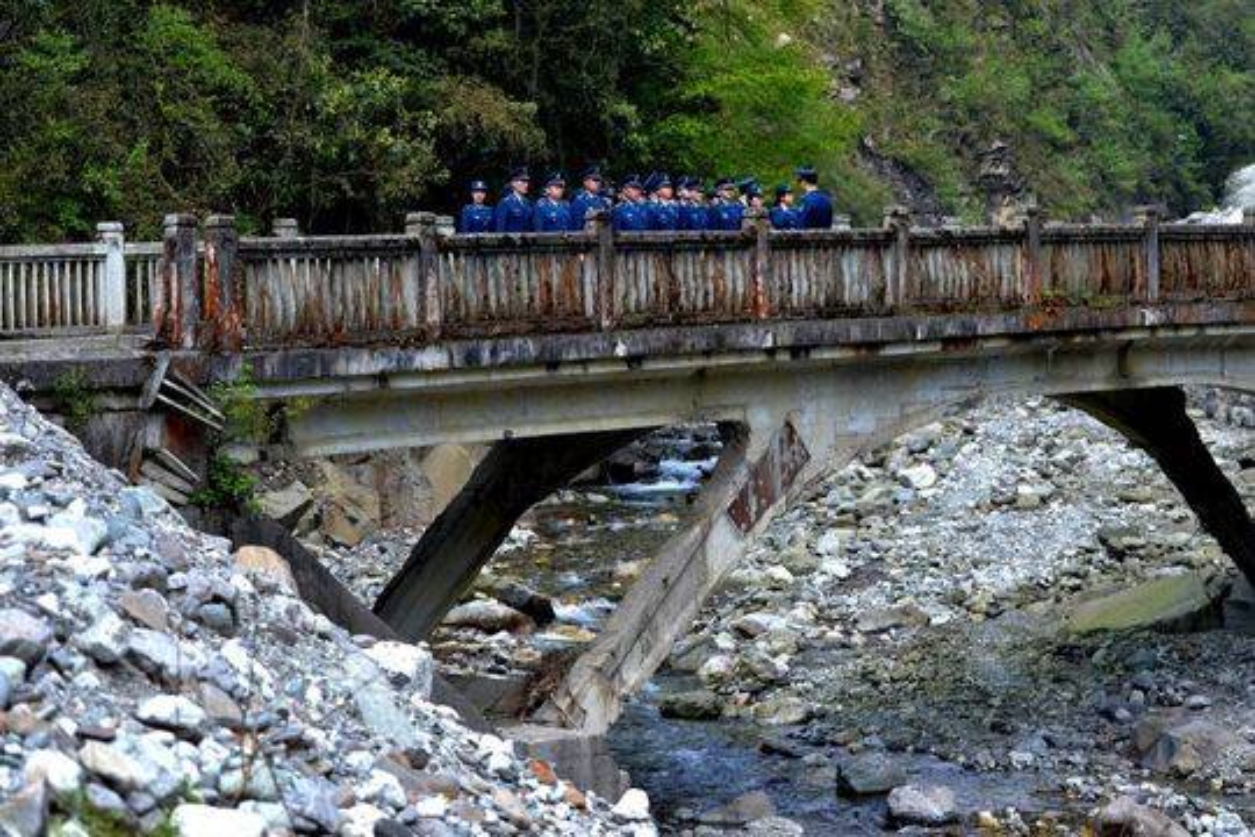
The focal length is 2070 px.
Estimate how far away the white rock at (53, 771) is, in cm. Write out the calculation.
Opposite edges: (26, 759), (80, 785)
True size: about 29.2 cm
Size in the image = sqrt((80 - 26)^2 + (785 - 759)^2) = 60 px
Depth = focal length * true size / size in the image = 2070 * 29.2 / 60 = 1007.4 cm
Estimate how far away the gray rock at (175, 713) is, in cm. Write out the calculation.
Opposite edges: (135, 710), (207, 718)
True size: about 38.7 cm
Size in the image = sqrt((207 - 135)^2 + (718 - 710)^2) = 72 px
Depth = focal length * true size / size in the image = 2070 * 38.7 / 72 = 1112.6 cm
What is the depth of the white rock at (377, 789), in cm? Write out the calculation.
Opposite edges: (355, 787), (406, 805)
True size: about 31.3 cm
Size in the image = sqrt((406 - 355)^2 + (805 - 787)^2) = 54 px
Depth = focal length * true size / size in the image = 2070 * 31.3 / 54 = 1199.8 cm
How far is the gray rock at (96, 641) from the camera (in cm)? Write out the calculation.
Opposite edges: (73, 635), (124, 635)
True size: about 28.1 cm
Size in the image = 124 - 73 = 51 px
Depth = focal length * true size / size in the image = 2070 * 28.1 / 51 = 1140.5 cm
